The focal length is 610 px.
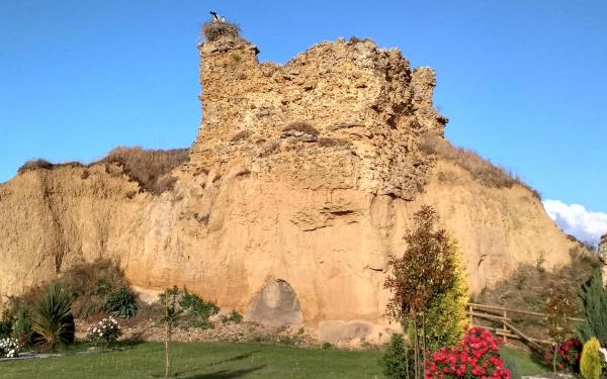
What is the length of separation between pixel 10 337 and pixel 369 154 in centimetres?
1449

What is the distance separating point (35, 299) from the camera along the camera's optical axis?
27.5 meters

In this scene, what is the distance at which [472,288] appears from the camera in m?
24.2

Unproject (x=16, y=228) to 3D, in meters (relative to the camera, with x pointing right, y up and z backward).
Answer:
(-13.86, -1.90, -28.97)

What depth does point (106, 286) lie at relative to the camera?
28.3m

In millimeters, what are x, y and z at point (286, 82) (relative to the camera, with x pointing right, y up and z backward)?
(-702, 4442, -25516)

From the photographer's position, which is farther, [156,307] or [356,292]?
[156,307]

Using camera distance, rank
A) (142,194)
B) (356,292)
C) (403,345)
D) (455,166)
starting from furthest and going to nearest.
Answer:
1. (142,194)
2. (455,166)
3. (356,292)
4. (403,345)

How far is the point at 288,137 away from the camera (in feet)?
79.8

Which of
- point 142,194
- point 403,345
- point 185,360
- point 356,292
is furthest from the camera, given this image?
point 142,194

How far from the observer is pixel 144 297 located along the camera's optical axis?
91.4 ft

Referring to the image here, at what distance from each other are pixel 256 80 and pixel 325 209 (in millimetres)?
7121

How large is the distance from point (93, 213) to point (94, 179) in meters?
1.93

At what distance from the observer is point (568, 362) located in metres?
16.3

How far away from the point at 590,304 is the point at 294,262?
1086cm

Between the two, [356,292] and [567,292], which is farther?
[356,292]

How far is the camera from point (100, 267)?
29462mm

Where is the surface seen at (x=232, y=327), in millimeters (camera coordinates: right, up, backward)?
(-2806, -5448, -23850)

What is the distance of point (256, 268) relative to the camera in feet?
80.7

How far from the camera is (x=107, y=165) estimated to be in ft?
106

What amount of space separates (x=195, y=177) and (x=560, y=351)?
17.2 metres

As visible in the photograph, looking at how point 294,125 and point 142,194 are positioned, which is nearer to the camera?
point 294,125

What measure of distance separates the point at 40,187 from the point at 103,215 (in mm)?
3352
